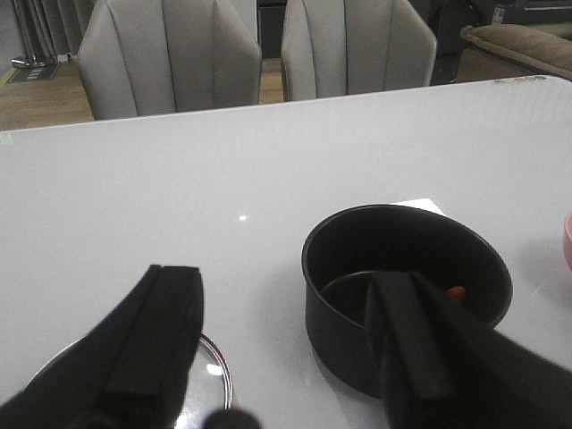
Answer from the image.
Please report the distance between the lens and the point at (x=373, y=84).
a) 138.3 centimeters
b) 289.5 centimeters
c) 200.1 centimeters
a)
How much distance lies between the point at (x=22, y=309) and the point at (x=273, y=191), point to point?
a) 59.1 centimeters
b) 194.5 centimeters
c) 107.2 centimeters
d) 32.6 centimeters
d)
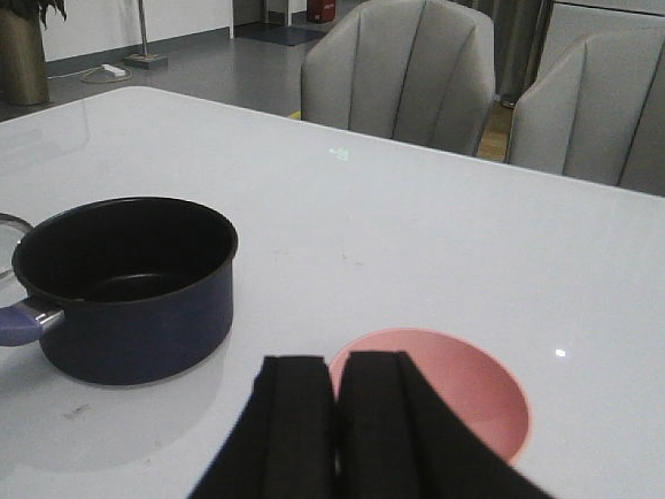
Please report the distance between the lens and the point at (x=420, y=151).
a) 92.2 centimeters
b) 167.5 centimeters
a)
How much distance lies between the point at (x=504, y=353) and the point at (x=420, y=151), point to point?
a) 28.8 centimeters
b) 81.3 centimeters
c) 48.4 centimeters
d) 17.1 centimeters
c)
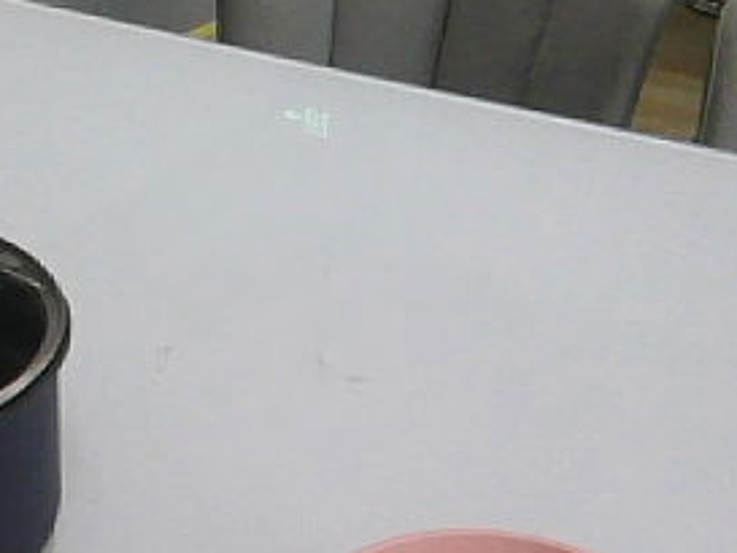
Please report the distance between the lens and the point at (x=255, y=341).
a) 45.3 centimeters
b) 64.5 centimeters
b)
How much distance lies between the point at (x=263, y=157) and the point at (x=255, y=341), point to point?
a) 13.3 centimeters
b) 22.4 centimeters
b)
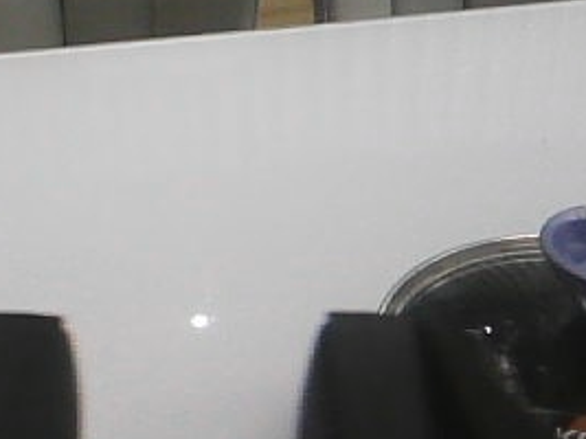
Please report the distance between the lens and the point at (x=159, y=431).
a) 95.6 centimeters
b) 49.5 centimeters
b)
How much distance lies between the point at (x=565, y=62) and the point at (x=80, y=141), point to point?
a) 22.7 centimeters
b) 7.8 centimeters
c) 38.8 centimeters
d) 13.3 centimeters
c)
